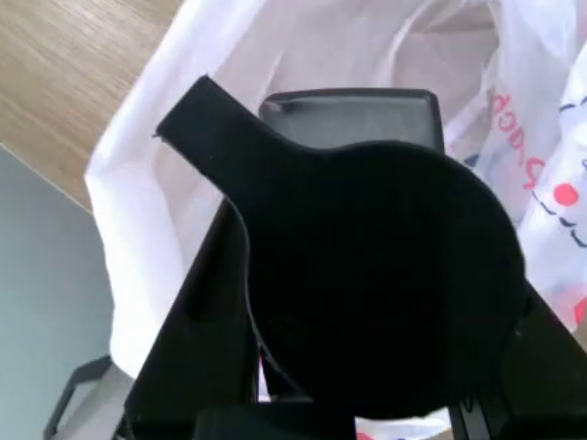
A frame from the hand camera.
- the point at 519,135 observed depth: 0.250 meters.
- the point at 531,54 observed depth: 0.234 meters.
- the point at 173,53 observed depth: 0.249 meters.
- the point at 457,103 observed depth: 0.277 meters.
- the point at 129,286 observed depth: 0.198 meters.
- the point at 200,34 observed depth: 0.256 meters.
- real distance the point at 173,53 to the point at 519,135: 0.195 meters.
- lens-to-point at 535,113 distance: 0.235 meters.
